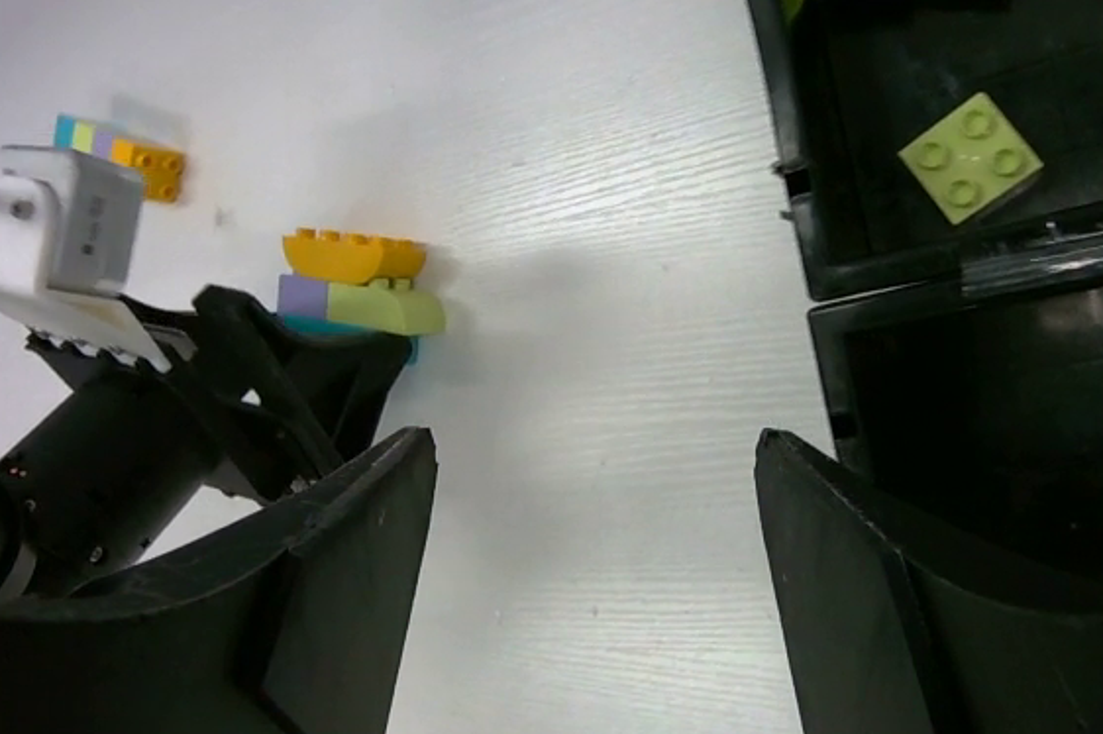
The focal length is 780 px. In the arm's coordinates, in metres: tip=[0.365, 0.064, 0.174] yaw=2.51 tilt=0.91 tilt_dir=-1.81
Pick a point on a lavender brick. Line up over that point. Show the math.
Lavender brick: at (299, 295)
Going straight down, the gripper lands at: (793, 374)
Gap right in the image ≈ -0.229 m
Gap up in the image ≈ 0.033 m
Image right, in the arm's axes = (cos(yaw), sin(yaw)) = (cos(2.51), sin(2.51)) = (-0.807, 0.590)
Image up, in the arm's axes = (-sin(yaw), cos(yaw)) = (-0.590, -0.807)
Move = gap right * image right + gap up * image up = -0.229 * (-0.807, 0.590) + 0.033 * (-0.590, -0.807) = (0.165, -0.162) m
New position = tip + move = (0.365, 0.064) + (0.165, -0.162) = (0.530, -0.098) m
Length of the move = sqrt(0.165^2 + (-0.162)^2) = 0.231 m
Lined up before moving (within 0.02 m)? 0.231 >= 0.02, so no
